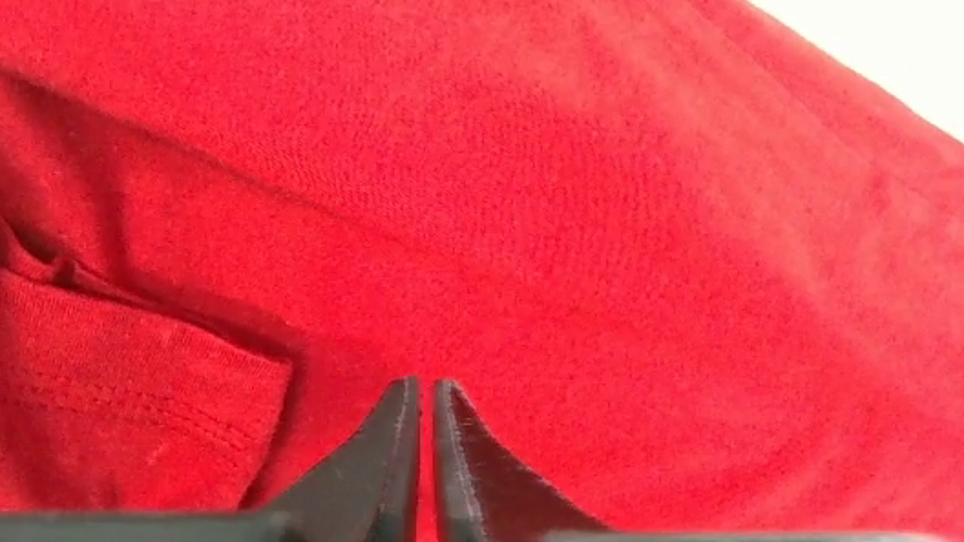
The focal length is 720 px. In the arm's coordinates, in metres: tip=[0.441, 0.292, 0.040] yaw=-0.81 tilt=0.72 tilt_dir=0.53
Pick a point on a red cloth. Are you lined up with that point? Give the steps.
Red cloth: pixel (216, 148)
Spot straight below the gripper: (424, 397)
Gap right in the image ≈ -0.039 m
Gap up in the image ≈ 0.050 m
Image right, in the arm's axes = (cos(yaw), sin(yaw)) = (cos(-0.81), sin(-0.81)) = (0.689, -0.724)
Image up, in the arm's axes = (-sin(yaw), cos(yaw)) = (0.724, 0.689)
Move = gap right * image right + gap up * image up = -0.039 * (0.689, -0.724) + 0.050 * (0.724, 0.689) = (0.009, 0.063) m
Goal = tip + move = (0.441, 0.292) + (0.009, 0.063) = (0.450, 0.355) m
Distance to move = sqrt(0.009^2 + 0.063^2) = 0.064 m
Lined up (within 0.02 m)? 0.064 >= 0.02, so no
